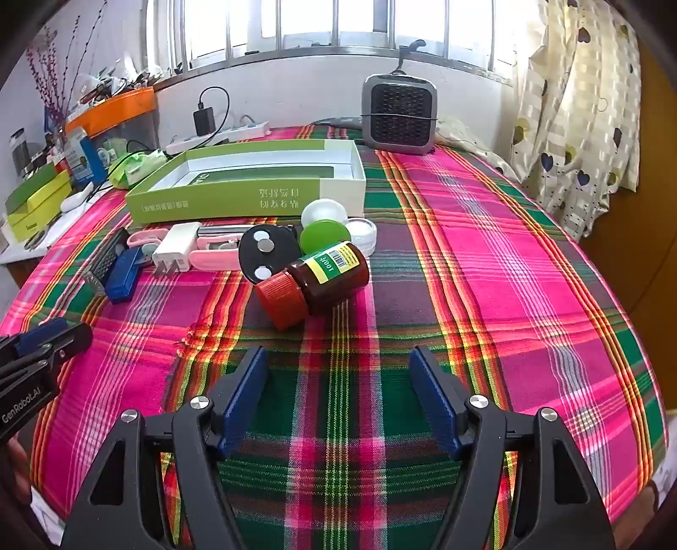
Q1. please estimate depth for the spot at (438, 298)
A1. About 15.3 cm.

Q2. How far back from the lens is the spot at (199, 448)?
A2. The spot at (199, 448) sits about 5.2 cm away.

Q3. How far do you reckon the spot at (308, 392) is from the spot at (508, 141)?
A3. They're about 76.9 cm apart.

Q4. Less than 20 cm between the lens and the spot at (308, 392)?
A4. Yes.

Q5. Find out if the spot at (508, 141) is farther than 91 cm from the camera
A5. No.

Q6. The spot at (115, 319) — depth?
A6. That's 13.8 cm.

